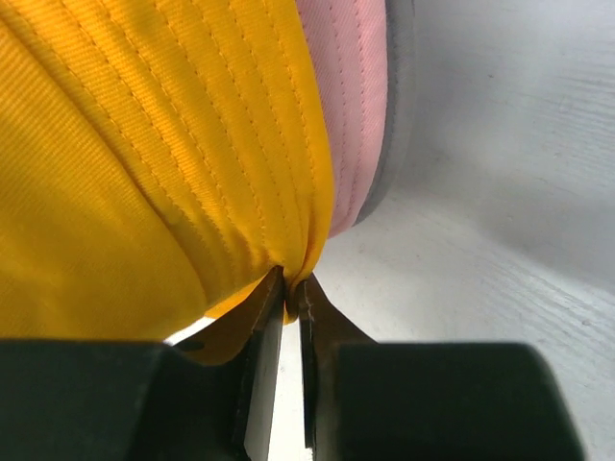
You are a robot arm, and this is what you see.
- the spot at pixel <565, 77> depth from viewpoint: 15.0 cm.
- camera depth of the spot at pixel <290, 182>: 13.0 cm.
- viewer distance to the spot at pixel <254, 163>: 12.2 cm.
